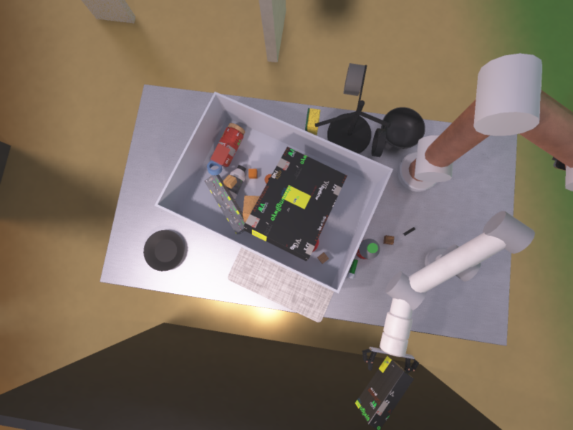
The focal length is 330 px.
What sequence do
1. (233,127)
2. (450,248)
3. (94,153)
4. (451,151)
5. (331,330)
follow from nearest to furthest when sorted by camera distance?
(451,151) → (450,248) → (233,127) → (331,330) → (94,153)

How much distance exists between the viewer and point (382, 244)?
1.121 meters

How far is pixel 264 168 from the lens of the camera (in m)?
1.167

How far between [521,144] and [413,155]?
3.933 ft

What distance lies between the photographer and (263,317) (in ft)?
5.857

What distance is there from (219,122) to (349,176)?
0.492m

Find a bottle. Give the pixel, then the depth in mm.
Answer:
(368,249), 983 mm

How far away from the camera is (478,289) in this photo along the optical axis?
109.0 centimetres

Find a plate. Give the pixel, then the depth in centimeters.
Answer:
(163, 250), 113.6 centimeters

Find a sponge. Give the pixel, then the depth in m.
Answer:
(312,120), 0.998 m

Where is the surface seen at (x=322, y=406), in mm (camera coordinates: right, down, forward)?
(111, 589, 1015)

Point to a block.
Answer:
(220, 154)

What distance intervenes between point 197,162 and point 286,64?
3.877 ft

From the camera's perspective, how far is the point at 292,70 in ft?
6.538

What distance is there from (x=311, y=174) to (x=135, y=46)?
172.9 cm

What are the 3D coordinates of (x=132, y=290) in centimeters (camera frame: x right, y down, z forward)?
(-85.5, 41.9, 182.8)

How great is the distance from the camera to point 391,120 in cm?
116.9

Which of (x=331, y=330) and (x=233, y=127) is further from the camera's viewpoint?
(x=331, y=330)

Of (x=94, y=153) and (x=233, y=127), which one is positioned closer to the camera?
(x=233, y=127)

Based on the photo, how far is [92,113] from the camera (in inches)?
78.39

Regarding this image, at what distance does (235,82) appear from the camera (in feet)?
6.539
